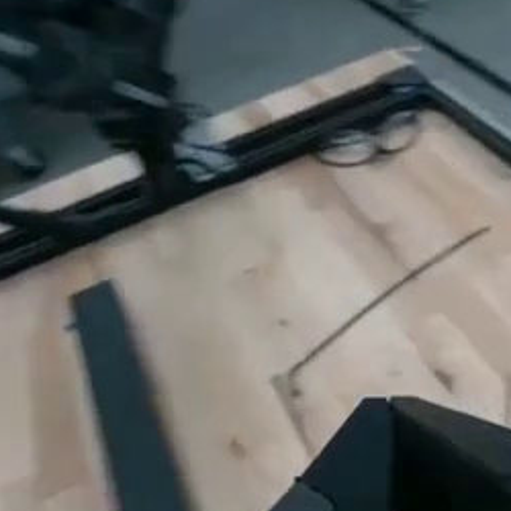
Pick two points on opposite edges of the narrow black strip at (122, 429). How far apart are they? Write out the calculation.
Physical span: about 4.8 cm
Opposite edges: (101, 437), (158, 418)
Span in pixels = sqrt((158 - 101)^2 + (437 - 418)^2) = 60 px
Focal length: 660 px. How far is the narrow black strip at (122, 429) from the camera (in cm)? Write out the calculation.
Distance from the camera = focal length * physical span / span in pixels = 660 * 4.8 / 60 = 52.8 cm
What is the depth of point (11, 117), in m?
2.94
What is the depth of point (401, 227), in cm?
73.4
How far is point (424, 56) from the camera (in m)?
2.80
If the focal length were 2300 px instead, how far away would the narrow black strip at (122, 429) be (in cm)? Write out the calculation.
Distance from the camera = focal length * physical span / span in pixels = 2300 * 4.8 / 60 = 184.0 cm
